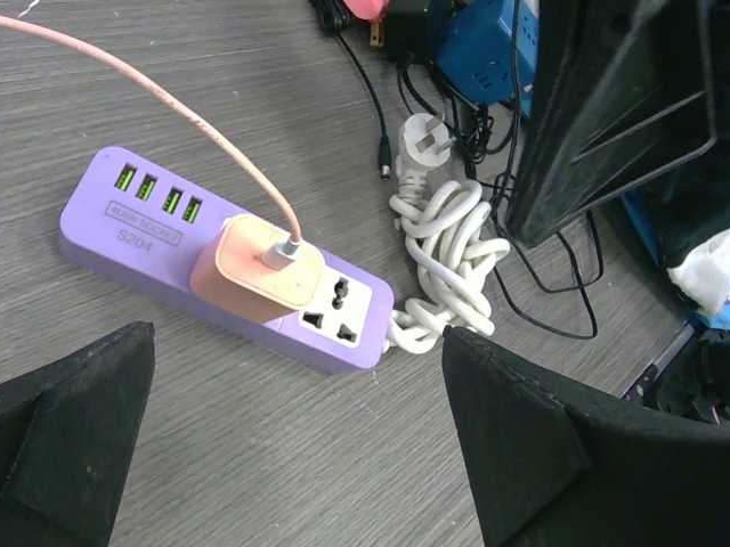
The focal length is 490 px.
[request] The gripper needs to line up with the purple power strip; what side-to-side move does that take?
[reply] left: 6.9 centimeters
[request] Relative to the TCP, is the black adapter off to the right?
[reply] yes
[request] What's the approach distance from the fingertips to the orange plug?
[reply] 2.9 centimeters
[request] Does the end effector need a leftward or rightward shift to align with the orange plug?
[reply] left
[request] Along the gripper's pointing direction, how far is the fingertip plane from the black adapter?
[reply] 27.6 centimeters
